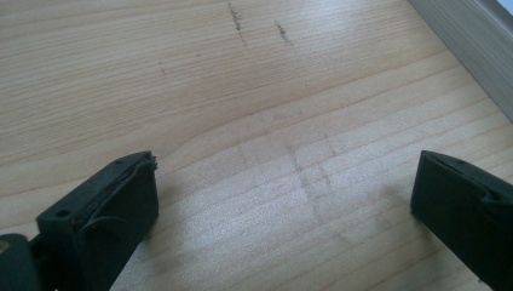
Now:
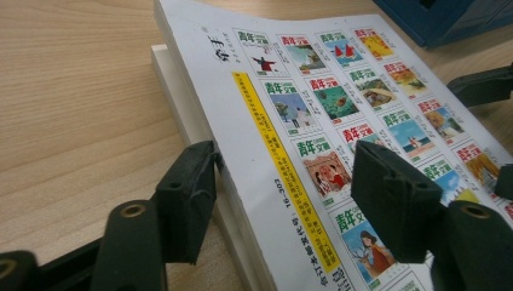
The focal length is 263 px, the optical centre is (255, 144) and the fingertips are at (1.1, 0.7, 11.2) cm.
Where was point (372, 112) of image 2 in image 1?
out of view
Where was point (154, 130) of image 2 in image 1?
[435, 62]
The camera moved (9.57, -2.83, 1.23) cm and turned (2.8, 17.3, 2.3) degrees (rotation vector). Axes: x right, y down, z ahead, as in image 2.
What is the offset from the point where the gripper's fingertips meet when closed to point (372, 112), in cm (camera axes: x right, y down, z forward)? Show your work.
Same point in image 1: out of view, so can't triangulate
Estimated depth ≈ 15.4 cm
Right of the camera = (x − centre x) × depth ÷ focal length = (372 − 255) × 15.4 ÷ 263 = 6.9 cm
Down from the camera = (y − centre y) × depth ÷ focal length = (112 − 144) × 15.4 ÷ 263 = -1.9 cm
From the fingertips = (right, down, depth) − fingertips = (6.9, -1.9, 15.4) − (1.1, 0.7, 11.2) = (5.8, -2.6, 4.2) cm
Between the fingers? no
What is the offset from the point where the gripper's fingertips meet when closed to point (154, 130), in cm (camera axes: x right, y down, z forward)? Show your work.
Same point in image 1: (435, 62)
Lens distortion: small
Without the rotation = (435, 62) rotated by (-2.8, -17.3, -2.3) degrees = (332, 81)
Parallax in x = 332 − 154 = 178 px
Pixels from centre = 332 − 255 = 77 px
Depth = (focal length × move right − pixels from centre × move ahead) ÷ parallax = (263 × 9.57 − 77 × 1.23) ÷ 178 = (2516.91 − 94.71) ÷ 178 = 2422.2 ÷ 178 = 13.6 cm
Right of the camera = (x − centre x) × depth ÷ focal length = (154 − 255) × 13.6 ÷ 263 = -5.2 cm
Down from the camera = (y − centre y) × depth ÷ focal length = (130 − 144) × 13.6 ÷ 263 = -0.7 cm
From the fingertips = (right, down, depth) − fingertips = (-5.2, -0.7, 13.6) − (1.1, 0.7, 11.2) = (-6.3, -1.4, 2.4) cm
Between the fingers? no
